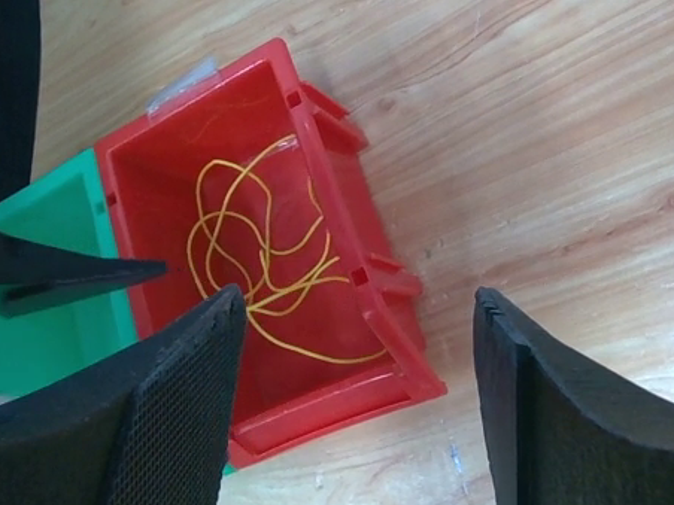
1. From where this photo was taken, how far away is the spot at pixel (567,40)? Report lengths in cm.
Its depth is about 31.6cm.
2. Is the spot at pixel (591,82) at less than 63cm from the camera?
yes
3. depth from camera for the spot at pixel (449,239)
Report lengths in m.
The camera is 0.334m from the spot at pixel (449,239).
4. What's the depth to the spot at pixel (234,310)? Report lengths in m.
Its depth is about 0.138m.
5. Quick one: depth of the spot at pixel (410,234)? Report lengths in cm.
Somewhere near 34.4cm.
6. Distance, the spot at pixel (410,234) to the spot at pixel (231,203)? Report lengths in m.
Just about 0.114m.
